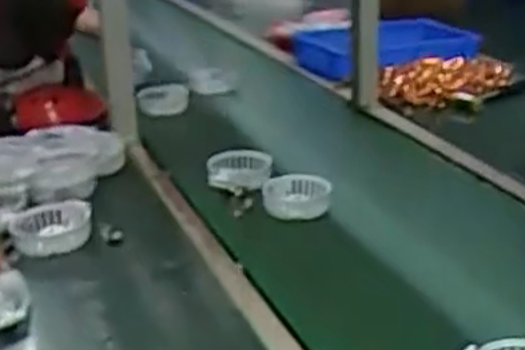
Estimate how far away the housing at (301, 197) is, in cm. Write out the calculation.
Endpoints: (262, 197), (331, 197)
True span ≈ 9.5 cm
Span in the image = 331 - 262 = 69 px
Focal length ≈ 840 px
Distance = focal length × true span / span in the image = 840 × 9.5 / 69 = 115.7 cm
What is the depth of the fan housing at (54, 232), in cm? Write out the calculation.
Endpoints: (8, 232), (92, 217)
True span ≈ 10.4 cm
Span in the image = √((92 - 8)² + (232 - 217)²) = 85 px
Distance = focal length × true span / span in the image = 840 × 10.4 / 85 = 102.8 cm
